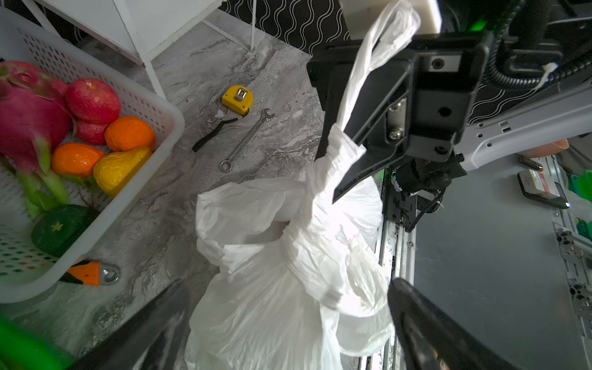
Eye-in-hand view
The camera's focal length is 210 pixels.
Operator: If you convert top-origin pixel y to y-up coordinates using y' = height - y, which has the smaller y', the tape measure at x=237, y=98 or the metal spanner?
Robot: The metal spanner
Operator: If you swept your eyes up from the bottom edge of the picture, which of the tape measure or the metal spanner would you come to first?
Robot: The metal spanner
